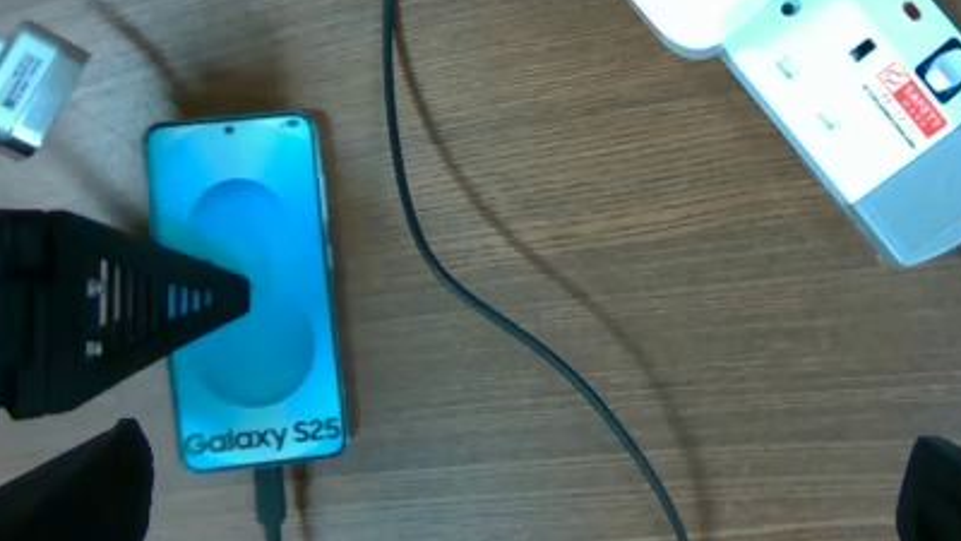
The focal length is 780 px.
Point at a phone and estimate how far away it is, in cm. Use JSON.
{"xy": [236, 176], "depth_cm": 31.9}
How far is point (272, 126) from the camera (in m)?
0.32
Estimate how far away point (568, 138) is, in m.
0.31
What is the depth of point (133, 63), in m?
0.34
